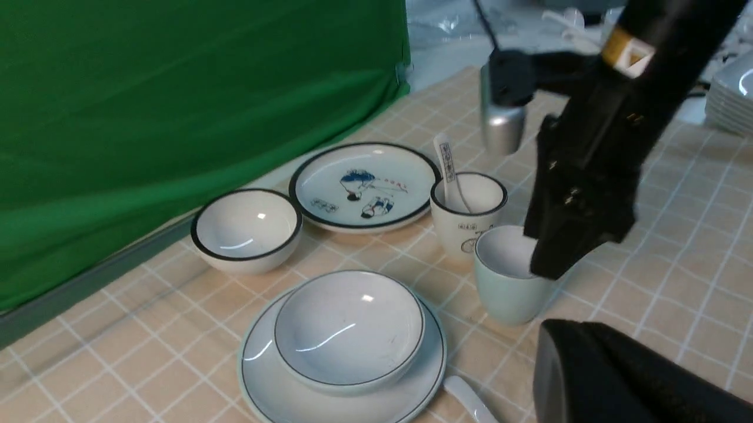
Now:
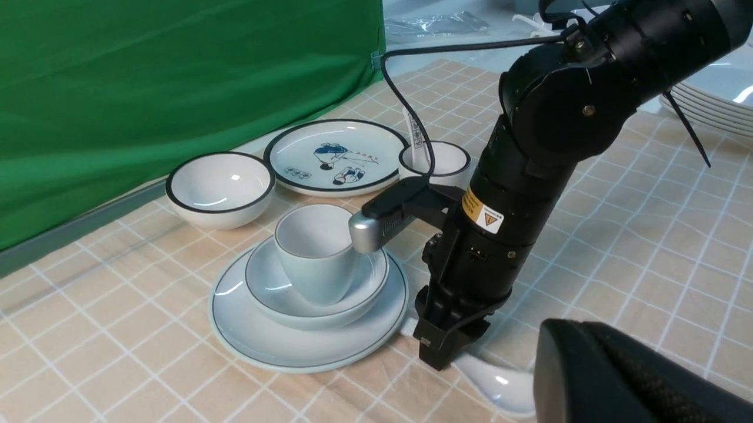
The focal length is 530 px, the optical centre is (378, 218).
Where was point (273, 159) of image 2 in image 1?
[299, 192]
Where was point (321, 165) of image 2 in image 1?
[348, 196]
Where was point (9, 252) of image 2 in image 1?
[35, 302]
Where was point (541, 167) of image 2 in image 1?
moved
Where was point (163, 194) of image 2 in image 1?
[188, 235]
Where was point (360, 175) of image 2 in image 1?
[389, 206]
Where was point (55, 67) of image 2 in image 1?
[73, 113]
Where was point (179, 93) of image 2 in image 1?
[201, 126]
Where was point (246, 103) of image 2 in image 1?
[270, 130]
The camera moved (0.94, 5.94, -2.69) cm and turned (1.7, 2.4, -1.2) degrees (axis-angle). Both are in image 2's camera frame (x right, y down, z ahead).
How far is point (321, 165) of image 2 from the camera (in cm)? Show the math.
In image 1: (348, 196)
Lens distortion: small
Without the rotation = (348, 196) rotated by (-1.7, -2.4, 1.2) degrees = (326, 211)
Disparity in y = 211 - 165 = 46 px
Pixels from centre = 211 - 218 = -7 px
Depth = (focal length · move down - pixels from centre · move ahead) / disparity = (530 · 5.94 - (-7) · (-2.69)) / 46 = (3148.2 - 18.83) / 46 = 3129.37 / 46 = 68.0 cm
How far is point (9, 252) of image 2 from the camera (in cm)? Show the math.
In image 1: (35, 302)
Lens distortion: small
Without the rotation = (35, 302) rotated by (-1.7, -2.4, 1.2) degrees = (-1, 313)
Disparity in y = 313 - 252 = 61 px
Pixels from centre = 313 - 218 = 95 px
Depth = (focal length · move down - pixels from centre · move ahead) / disparity = (530 · 5.94 - 95 · (-2.69)) / 61 = (3148.2 - (-255.55)) / 61 = 3403.75 / 61 = 55.8 cm
